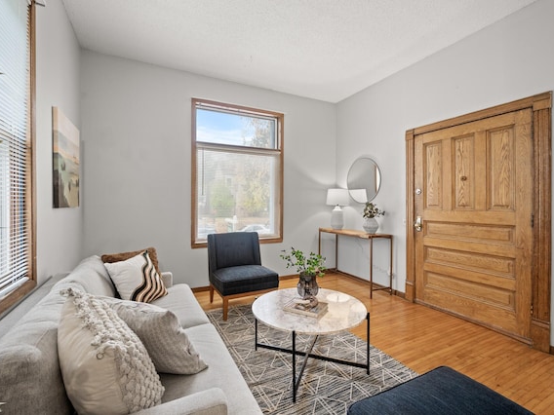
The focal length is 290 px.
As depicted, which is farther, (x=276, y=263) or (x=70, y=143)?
(x=276, y=263)

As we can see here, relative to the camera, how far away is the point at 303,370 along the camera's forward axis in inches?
76.4

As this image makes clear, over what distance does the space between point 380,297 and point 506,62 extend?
274cm

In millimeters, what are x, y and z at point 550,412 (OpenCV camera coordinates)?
(1579, 1184, 1622)

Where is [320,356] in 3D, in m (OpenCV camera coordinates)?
(0.32, 1.09, 2.10)

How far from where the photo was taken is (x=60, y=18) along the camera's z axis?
243cm

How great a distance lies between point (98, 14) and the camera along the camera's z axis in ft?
8.65

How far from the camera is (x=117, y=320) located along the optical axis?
1099mm

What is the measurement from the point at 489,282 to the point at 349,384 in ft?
5.91

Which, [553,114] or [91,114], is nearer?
[553,114]

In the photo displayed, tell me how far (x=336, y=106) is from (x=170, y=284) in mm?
3751

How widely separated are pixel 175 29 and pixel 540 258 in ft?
12.6

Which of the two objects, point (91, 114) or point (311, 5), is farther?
point (91, 114)

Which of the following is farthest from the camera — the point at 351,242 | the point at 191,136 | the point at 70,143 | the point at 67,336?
the point at 351,242

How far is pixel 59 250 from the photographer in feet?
7.67

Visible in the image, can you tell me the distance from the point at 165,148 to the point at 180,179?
0.42 meters

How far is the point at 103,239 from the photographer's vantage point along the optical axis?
3.32 m

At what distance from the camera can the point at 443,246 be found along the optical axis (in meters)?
3.07

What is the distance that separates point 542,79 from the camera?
2302 mm

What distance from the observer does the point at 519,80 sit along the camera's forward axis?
245cm

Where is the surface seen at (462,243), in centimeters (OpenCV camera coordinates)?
(190, 36, 290)

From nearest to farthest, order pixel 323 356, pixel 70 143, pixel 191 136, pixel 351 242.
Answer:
pixel 323 356, pixel 70 143, pixel 191 136, pixel 351 242

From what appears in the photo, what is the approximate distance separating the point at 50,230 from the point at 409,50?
3.73 meters
